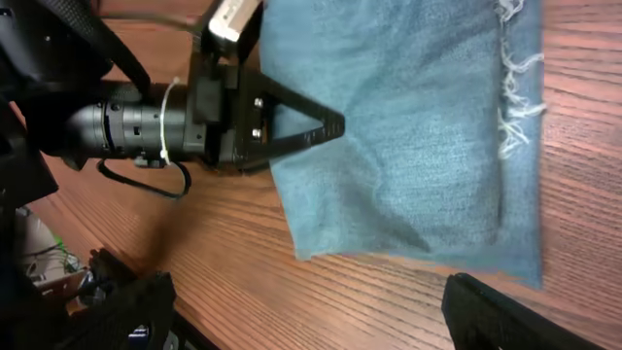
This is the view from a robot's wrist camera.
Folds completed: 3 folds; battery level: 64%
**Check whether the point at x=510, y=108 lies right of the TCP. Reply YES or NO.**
YES.

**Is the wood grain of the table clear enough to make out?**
Yes, the grain of the wood can be made out on the table surface.

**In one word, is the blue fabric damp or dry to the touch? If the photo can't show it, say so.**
Unknown.

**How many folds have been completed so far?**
3 folds have been completed so far.

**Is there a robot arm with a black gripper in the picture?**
Yes, there is.

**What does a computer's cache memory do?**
It keeps frequently used data close at hand so the processor can get to it faster.

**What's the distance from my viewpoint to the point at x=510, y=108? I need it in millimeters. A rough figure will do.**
205

